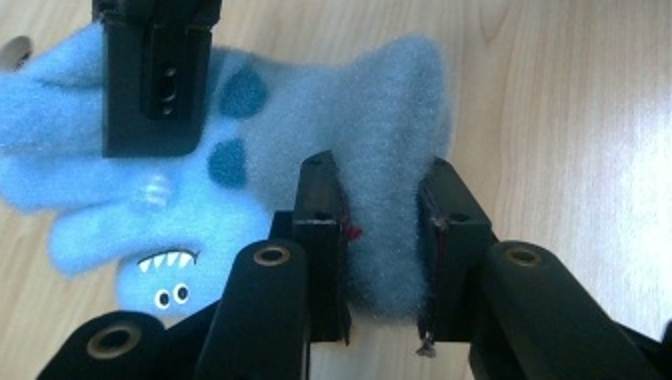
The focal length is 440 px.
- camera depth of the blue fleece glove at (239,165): 103 mm
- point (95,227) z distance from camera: 122 mm
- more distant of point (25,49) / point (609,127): Point (25,49)
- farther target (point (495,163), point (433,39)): Point (433,39)
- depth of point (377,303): 85 mm
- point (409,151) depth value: 90 mm
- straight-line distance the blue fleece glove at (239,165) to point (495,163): 136 mm
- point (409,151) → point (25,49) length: 409 mm
